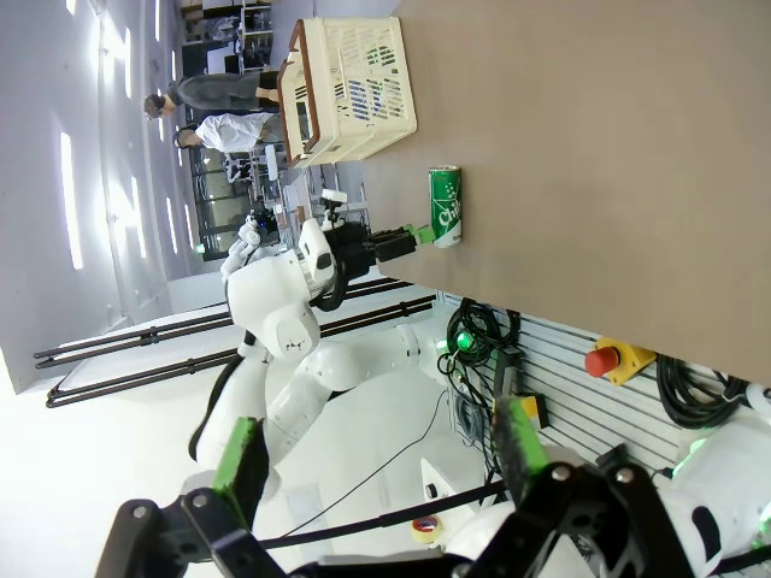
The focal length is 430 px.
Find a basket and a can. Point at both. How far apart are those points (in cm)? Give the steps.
Basket: pixel (357, 86), depth ≈ 74.5 cm
Can: pixel (446, 205), depth ≈ 70.8 cm
Offset in the image plane ≈ 28.7 cm
Depth offset = 74.5 - 70.8 = 3.7 cm
Total distance = √(offset in the image plane² + depth offset²) = √(28.7² + 3.7²) = 28.9 cm
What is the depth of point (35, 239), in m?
2.314
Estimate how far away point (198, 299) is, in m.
5.579
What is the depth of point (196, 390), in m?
1.679
